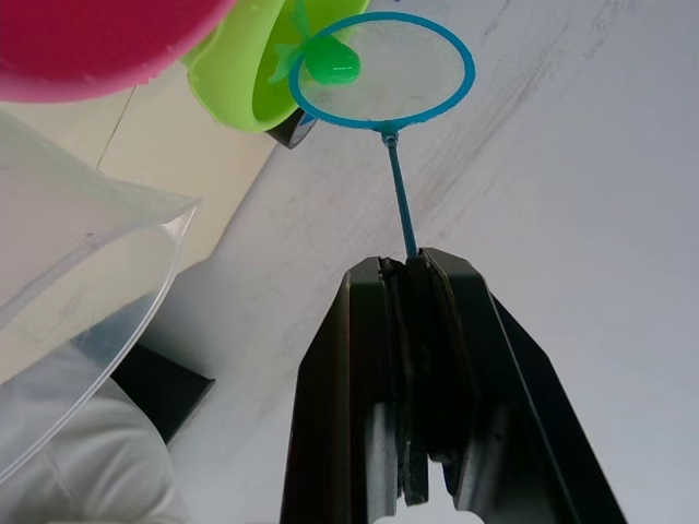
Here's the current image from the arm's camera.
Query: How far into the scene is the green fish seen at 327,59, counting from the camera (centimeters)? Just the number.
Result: 18.8
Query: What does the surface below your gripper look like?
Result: It is a pale, whitish-grey surface with faint darker streaks.
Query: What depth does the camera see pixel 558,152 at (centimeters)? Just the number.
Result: 60.4
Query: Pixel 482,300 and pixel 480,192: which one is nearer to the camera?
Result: pixel 482,300
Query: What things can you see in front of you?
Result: A blue net, a green toy, green and pink plastic items, a clear container
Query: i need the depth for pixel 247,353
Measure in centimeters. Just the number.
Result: 80.6
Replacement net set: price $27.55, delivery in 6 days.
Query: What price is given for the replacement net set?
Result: The replacement net set is priced at $27.55.
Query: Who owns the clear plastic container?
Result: I can't tell from the photo
